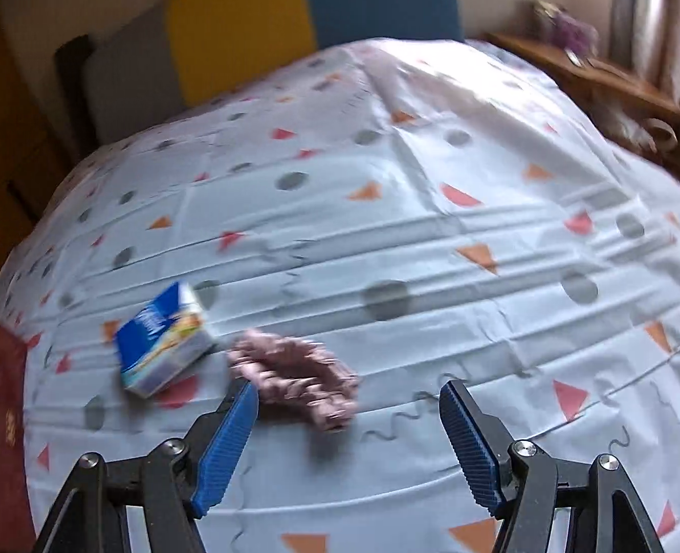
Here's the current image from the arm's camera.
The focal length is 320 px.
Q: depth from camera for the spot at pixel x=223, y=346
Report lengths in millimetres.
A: About 196 mm.
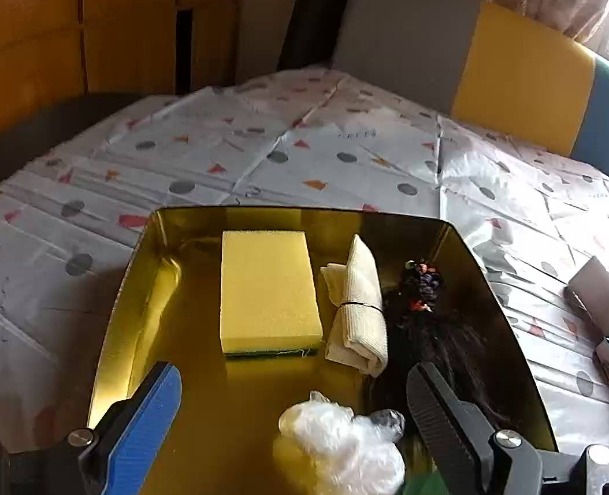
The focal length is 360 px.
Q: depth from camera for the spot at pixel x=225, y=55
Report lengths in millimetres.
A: About 1228 mm.
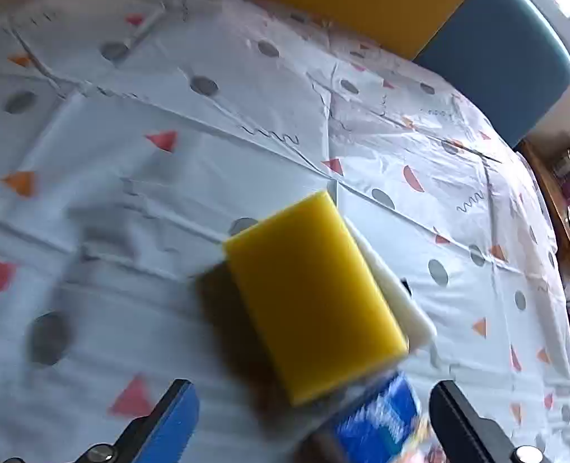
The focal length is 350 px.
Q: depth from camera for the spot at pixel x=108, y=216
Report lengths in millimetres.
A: About 192 mm.
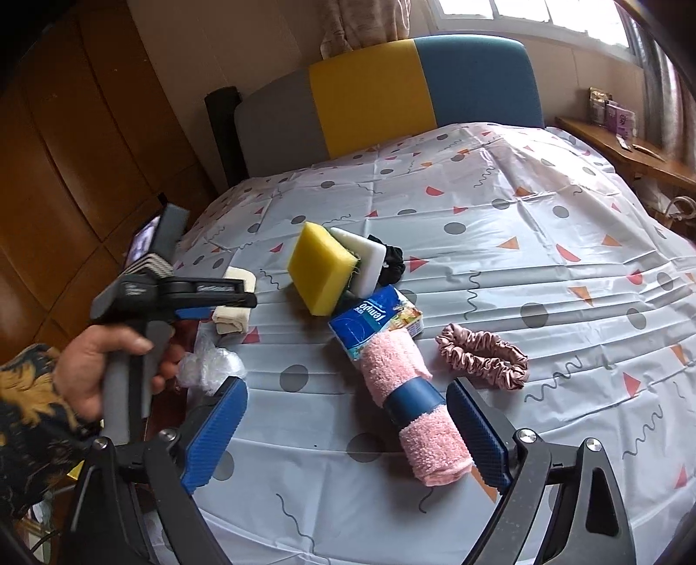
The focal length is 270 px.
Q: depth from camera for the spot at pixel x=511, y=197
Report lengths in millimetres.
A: About 332 mm.
